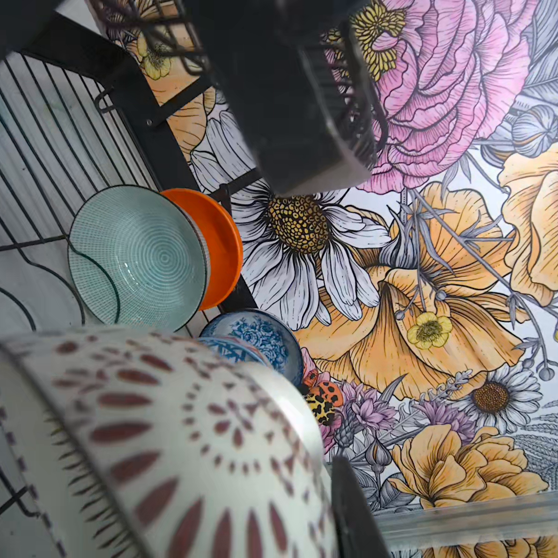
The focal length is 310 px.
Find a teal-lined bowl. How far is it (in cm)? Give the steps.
Pixel: (130, 229)
Edge pixels: (68, 248), (208, 264)
Apparent size = √((208 - 68)² + (264 - 248)²) = 141 px
True size ≈ 11.4 cm
Distance from the camera = focal length × true size / apparent size = 310 × 11.4 / 141 = 25.1 cm
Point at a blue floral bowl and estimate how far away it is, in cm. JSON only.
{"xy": [251, 326], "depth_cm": 36.9}
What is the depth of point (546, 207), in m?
0.397
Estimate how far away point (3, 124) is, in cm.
24.7
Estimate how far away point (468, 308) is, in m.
0.455
